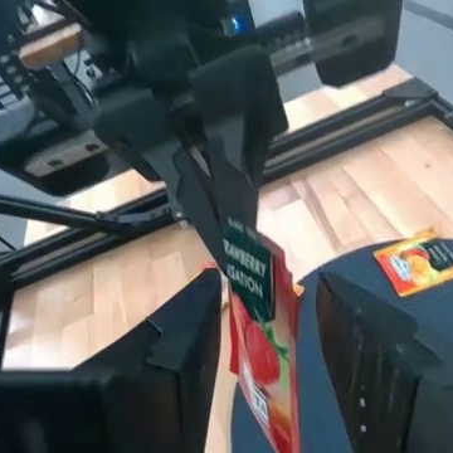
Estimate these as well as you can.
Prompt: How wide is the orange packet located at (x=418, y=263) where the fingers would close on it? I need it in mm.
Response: 75mm

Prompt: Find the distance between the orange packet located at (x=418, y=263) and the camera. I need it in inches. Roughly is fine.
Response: 18in

